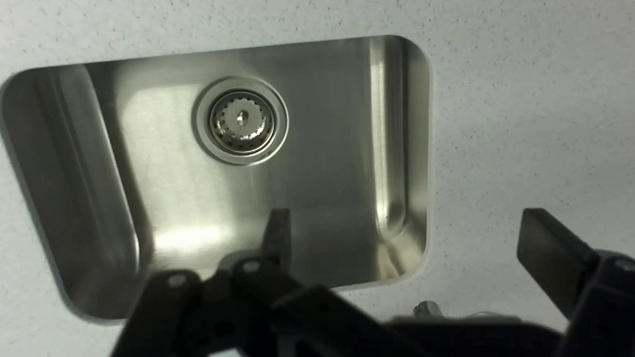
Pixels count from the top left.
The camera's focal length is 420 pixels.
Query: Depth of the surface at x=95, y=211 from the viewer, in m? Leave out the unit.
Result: 0.528
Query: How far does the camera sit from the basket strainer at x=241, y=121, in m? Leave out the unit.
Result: 0.551
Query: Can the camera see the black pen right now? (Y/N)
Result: N.
